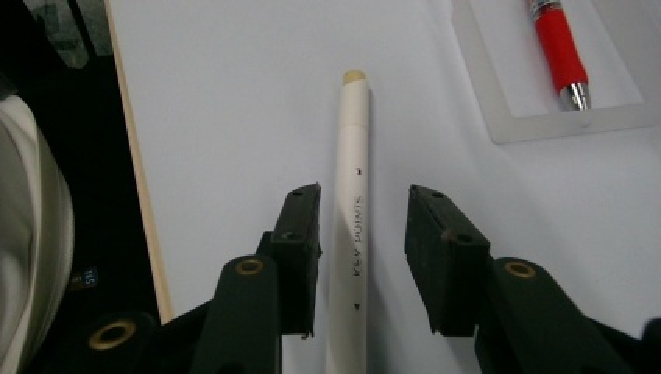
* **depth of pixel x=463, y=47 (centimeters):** 15.8
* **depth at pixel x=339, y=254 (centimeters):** 11.9
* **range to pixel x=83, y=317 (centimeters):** 21.7
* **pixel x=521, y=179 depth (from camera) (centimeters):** 13.3
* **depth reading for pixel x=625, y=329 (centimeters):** 11.2
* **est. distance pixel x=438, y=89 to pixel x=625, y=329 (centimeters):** 11.1
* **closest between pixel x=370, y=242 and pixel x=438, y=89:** pixel x=370, y=242
